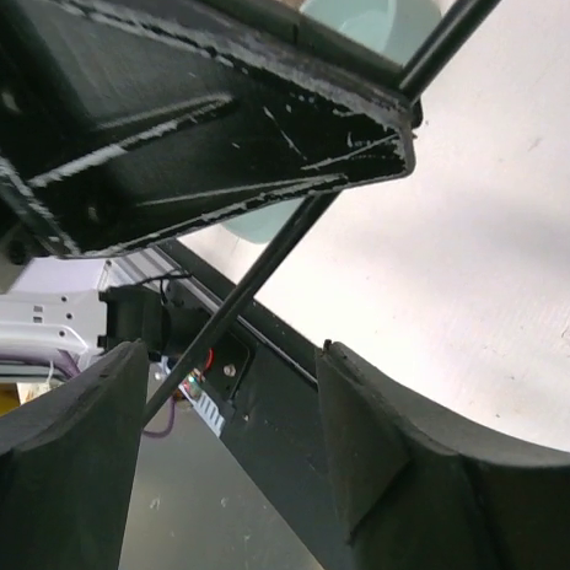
How much distance separates the camera from the thin black pole at (445, 48)?
8.3 centimetres.
Would you say the thin black pole at (445, 48) is left or right of the gripper?
Right.
